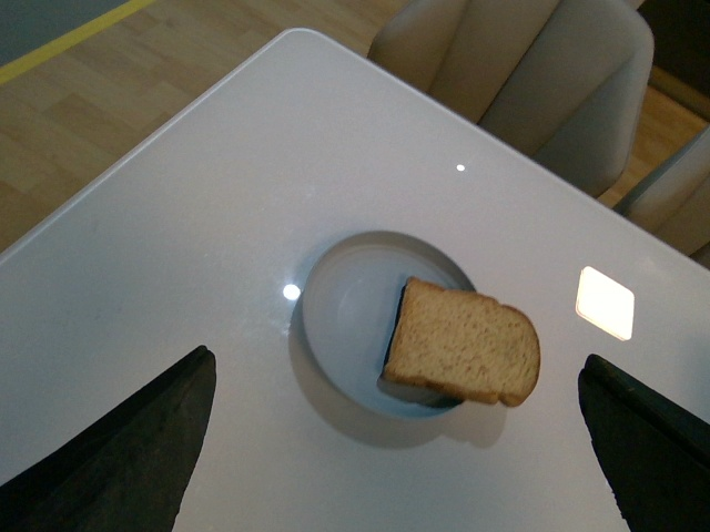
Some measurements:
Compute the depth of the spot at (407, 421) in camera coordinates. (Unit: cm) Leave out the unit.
40.4
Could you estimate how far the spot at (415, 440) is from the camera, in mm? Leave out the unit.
398
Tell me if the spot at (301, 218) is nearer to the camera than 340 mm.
No
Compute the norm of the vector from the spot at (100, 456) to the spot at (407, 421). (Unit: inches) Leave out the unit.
14.4
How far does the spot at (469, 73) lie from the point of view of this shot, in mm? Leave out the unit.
803
